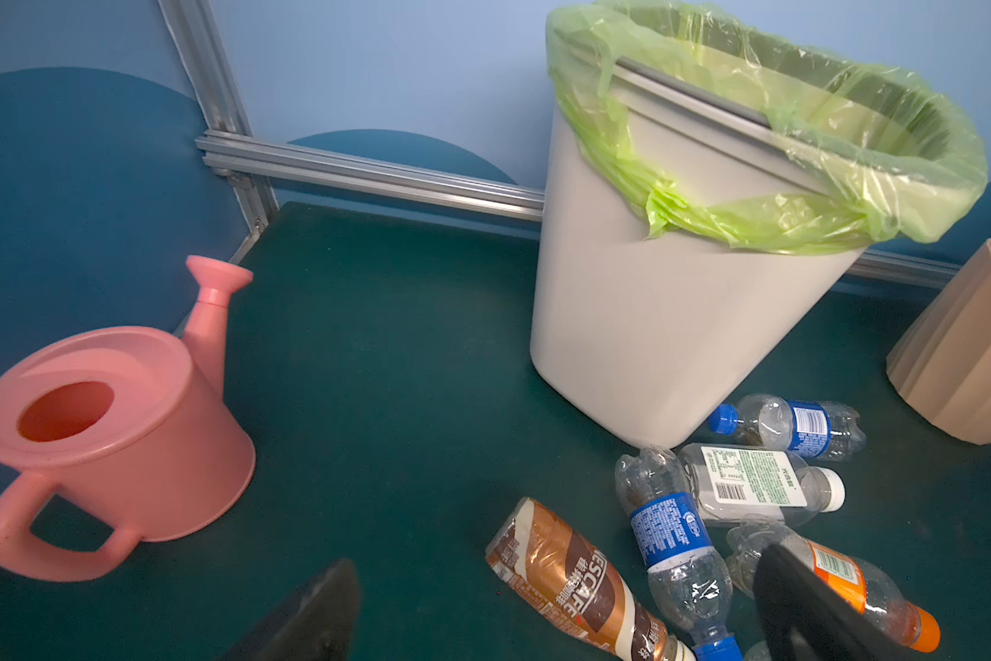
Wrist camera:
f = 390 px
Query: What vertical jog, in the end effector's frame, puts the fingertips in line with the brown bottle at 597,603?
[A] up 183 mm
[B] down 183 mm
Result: B
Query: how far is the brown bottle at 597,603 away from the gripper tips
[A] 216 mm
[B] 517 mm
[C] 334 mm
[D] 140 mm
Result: A
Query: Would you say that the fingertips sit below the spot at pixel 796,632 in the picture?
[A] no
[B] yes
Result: A
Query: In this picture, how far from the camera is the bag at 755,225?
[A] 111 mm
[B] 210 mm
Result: B
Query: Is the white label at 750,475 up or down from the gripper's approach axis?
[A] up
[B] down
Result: B
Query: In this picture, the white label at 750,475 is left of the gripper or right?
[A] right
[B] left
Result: A
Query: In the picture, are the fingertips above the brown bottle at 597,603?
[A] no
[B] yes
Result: B
